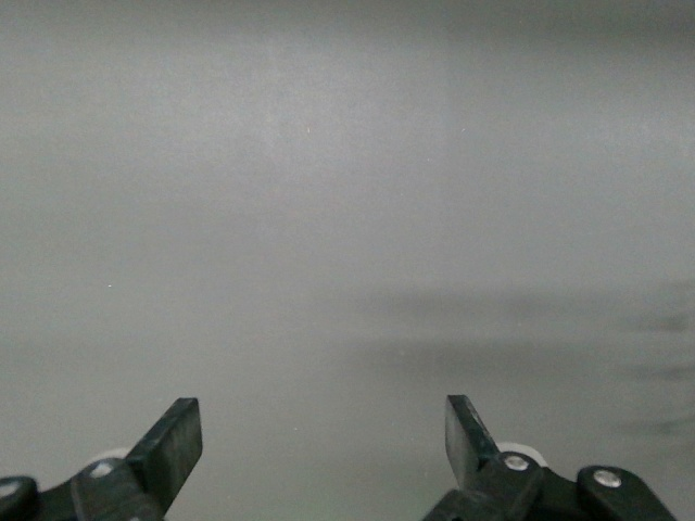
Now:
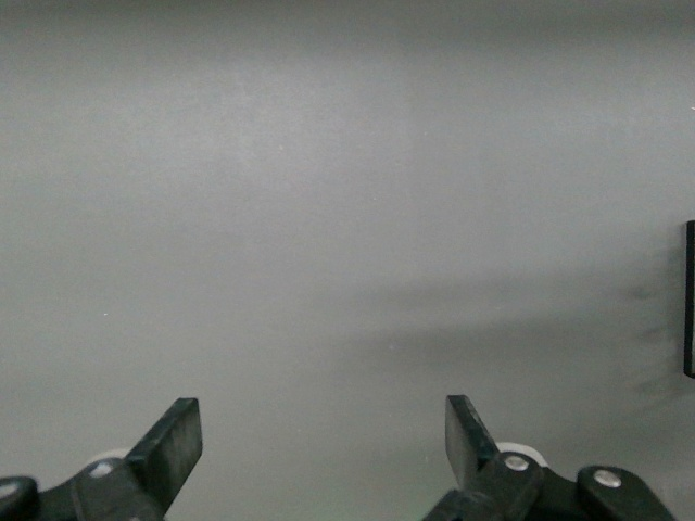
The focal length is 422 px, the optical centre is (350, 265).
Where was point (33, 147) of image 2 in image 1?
[53, 104]
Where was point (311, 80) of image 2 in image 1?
[347, 62]
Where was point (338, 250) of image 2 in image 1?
[357, 244]
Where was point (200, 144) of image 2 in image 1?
[224, 119]
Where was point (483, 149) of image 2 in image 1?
[523, 153]
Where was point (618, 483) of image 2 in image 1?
on the gripper
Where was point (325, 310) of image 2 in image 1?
[336, 307]
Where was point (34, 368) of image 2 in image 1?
[32, 333]
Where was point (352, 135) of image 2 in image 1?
[385, 124]
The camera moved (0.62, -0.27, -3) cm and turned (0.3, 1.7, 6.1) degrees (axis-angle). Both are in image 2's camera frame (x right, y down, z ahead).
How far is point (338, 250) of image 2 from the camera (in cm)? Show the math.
In image 1: (357, 244)
Lens distortion: small
Corrected for the turn = (357, 244) rotated by (-0.3, -1.7, -6.1) degrees = (342, 246)
Disparity in x = 342 - 338 = 4 px, too small to triangulate
Estimated depth ~ 56.4 cm
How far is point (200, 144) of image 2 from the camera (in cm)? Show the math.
In image 1: (224, 119)
Lens distortion: small
Corrected for the turn = (224, 119) rotated by (-0.3, -1.7, -6.1) degrees = (196, 135)
Disparity in y = 135 - 144 = -9 px, too small to triangulate
Estimated depth ~ 53.9 cm
